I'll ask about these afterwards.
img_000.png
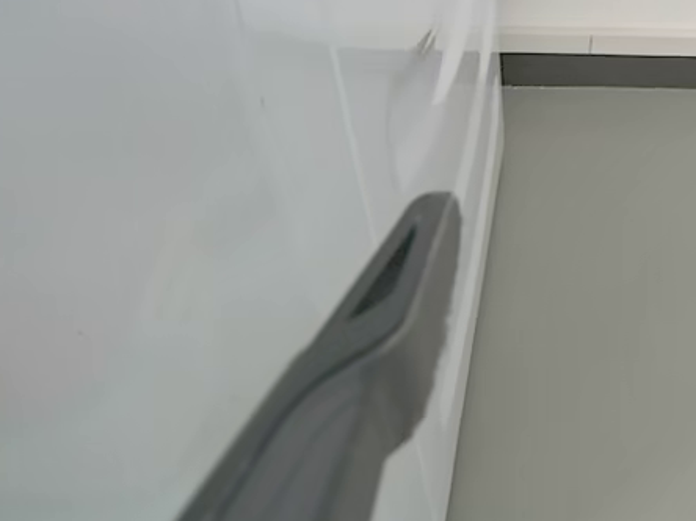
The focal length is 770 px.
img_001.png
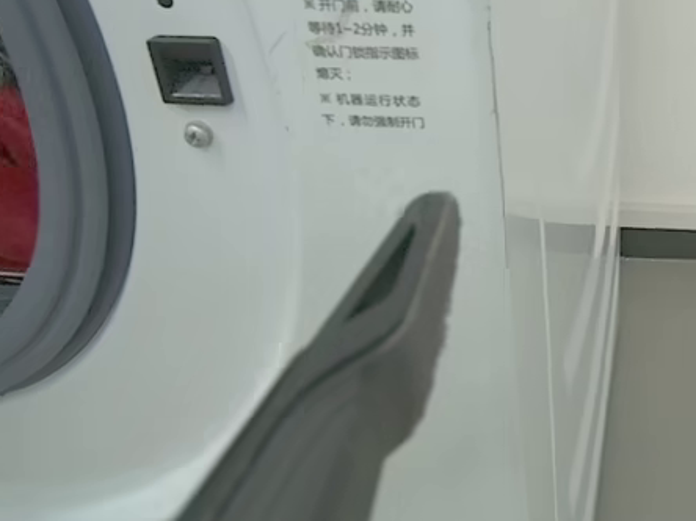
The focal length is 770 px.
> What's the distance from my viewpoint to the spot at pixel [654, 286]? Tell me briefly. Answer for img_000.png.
Its depth is about 0.640 metres.
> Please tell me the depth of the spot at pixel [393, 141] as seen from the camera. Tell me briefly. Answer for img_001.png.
That's 0.230 metres.
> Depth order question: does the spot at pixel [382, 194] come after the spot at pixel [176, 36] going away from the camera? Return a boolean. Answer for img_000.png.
True
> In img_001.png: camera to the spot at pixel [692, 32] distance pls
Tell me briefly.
Depth: 0.738 metres.
